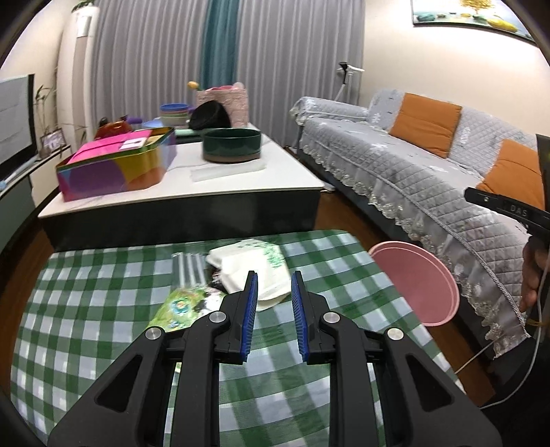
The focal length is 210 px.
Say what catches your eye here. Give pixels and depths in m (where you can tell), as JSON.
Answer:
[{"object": "green checked table", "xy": [103, 343]}, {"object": "green bowl", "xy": [231, 145], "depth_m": 0.410}, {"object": "white paper bag", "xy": [244, 264], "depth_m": 0.275}, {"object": "colourful tin", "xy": [116, 168], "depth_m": 0.275}, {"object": "white coffee table", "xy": [206, 186], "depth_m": 0.333}, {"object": "clear straw packet", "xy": [189, 268]}]

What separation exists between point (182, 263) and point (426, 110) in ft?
5.202

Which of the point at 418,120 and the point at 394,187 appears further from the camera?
the point at 418,120

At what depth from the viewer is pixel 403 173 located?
72.7cm

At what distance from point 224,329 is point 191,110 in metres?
0.874

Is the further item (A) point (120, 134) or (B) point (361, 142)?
(B) point (361, 142)

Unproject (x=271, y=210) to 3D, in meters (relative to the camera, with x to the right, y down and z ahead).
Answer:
(-0.007, -0.023, 0.365)

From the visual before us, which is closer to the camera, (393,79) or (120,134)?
(120,134)

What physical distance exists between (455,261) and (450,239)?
0.080 m

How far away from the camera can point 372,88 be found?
1.737 meters

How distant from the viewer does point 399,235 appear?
78.8cm

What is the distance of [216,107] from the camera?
0.620m

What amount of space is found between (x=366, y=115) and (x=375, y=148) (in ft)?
3.649

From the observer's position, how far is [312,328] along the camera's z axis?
72 mm

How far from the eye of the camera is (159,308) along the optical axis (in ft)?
0.794

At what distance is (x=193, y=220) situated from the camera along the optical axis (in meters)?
0.333

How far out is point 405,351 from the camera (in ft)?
0.169

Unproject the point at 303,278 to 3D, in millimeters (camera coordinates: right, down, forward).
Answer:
(44, 84, 318)
